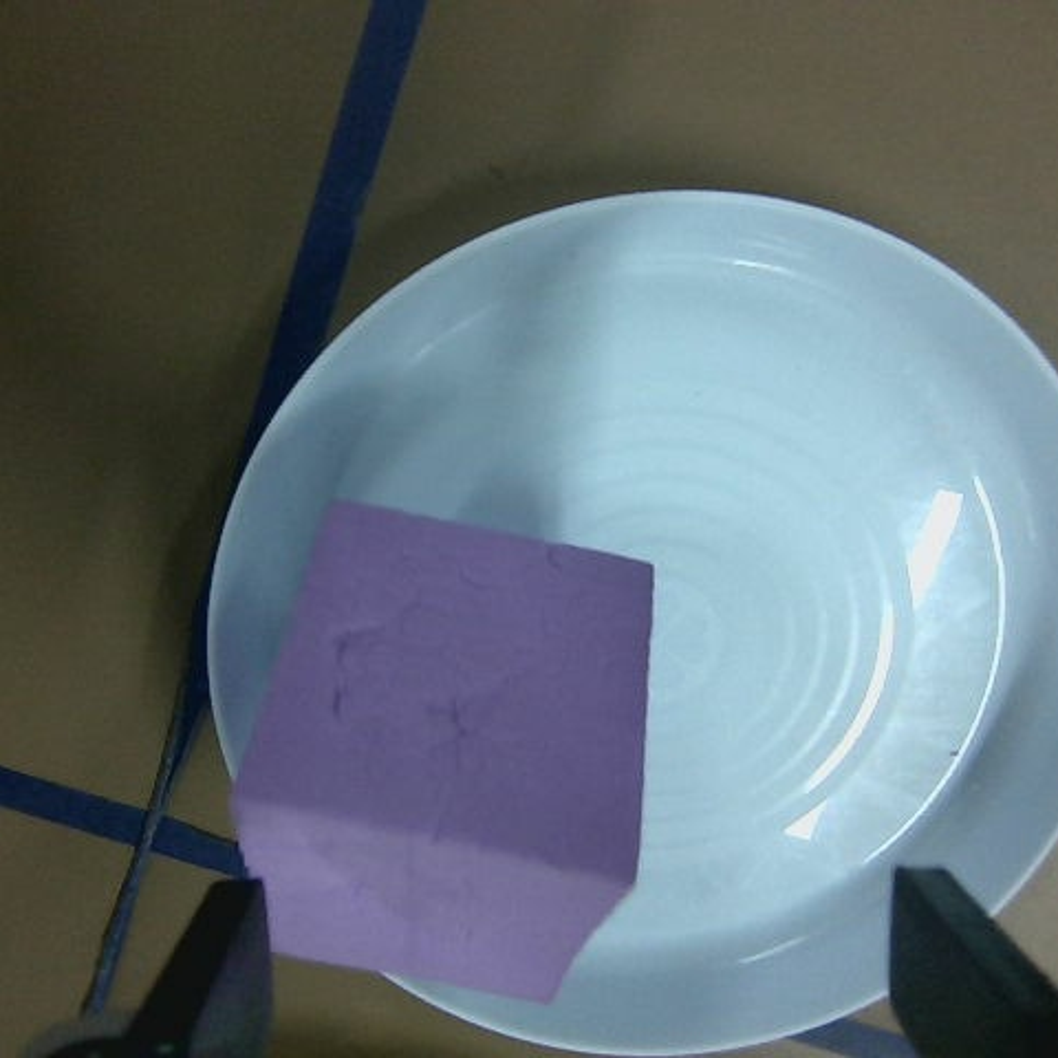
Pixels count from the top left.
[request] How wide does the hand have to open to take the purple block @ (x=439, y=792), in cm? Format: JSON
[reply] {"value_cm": 6.0}
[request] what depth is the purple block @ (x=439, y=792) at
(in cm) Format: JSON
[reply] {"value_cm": 15.5}
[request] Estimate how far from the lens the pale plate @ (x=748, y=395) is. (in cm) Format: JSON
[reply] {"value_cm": 22.2}
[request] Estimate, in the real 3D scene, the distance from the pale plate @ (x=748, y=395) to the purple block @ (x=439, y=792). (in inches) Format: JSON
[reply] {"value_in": 4.5}
